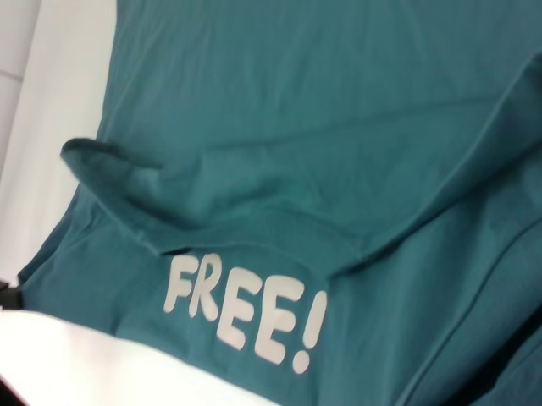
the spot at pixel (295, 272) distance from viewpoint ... 334 millimeters
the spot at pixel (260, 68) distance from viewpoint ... 402 millimeters
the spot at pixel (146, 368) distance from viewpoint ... 437 millimeters
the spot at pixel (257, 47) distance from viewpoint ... 411 millimeters
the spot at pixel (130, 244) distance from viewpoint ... 474 millimeters
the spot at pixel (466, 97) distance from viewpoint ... 273 millimeters
